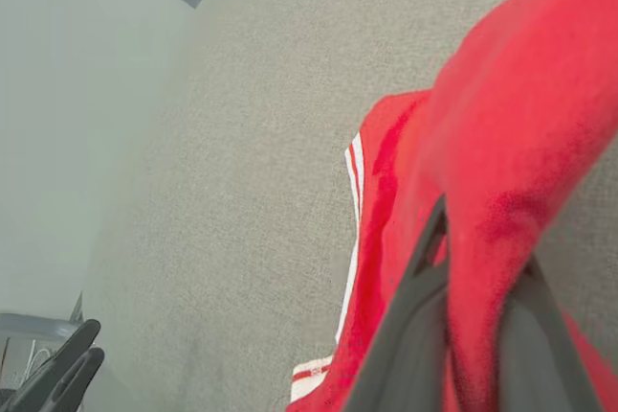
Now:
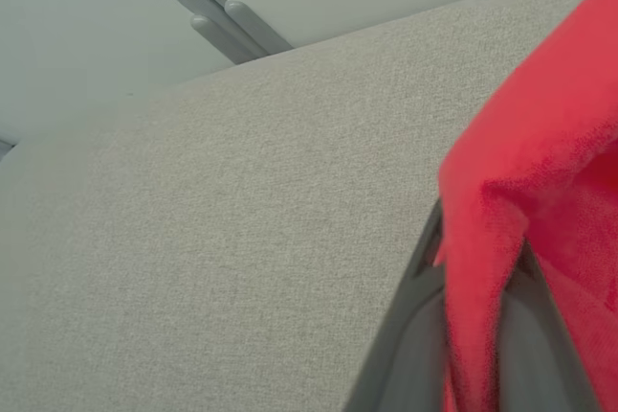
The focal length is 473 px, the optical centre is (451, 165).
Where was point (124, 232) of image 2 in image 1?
[338, 73]
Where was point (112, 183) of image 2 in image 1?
[323, 18]
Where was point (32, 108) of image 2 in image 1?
out of view
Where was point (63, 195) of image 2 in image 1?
[268, 28]
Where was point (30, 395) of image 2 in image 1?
[223, 232]
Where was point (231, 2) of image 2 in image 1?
out of view
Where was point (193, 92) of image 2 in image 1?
out of view
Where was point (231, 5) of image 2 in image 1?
out of view
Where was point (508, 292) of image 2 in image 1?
on the gripper
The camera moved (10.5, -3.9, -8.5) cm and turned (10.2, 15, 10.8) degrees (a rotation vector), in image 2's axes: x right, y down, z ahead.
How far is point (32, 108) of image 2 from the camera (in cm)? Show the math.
In image 1: out of view, so can't triangulate
Depth by eye: about 99.2 cm
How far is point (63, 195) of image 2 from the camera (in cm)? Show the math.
In image 1: (268, 28)
Lens distortion: too large to triangulate
Depth by eye: about 47.1 cm
